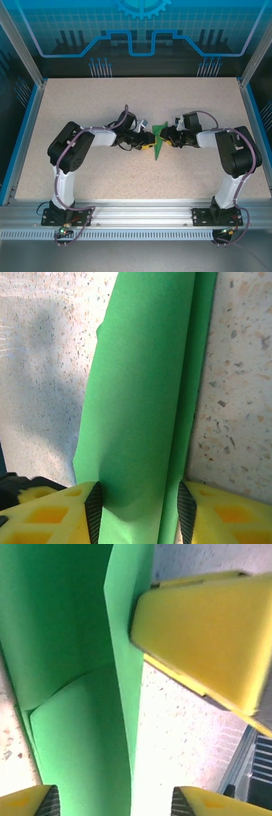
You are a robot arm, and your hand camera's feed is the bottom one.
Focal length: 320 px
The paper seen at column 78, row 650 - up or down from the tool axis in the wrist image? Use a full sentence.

Go up to aim at the paper seen at column 78, row 650.

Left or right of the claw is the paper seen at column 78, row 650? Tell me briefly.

It's left for the paper seen at column 78, row 650.

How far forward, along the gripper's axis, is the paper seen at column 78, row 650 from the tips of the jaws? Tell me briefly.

Approx. 4 cm.

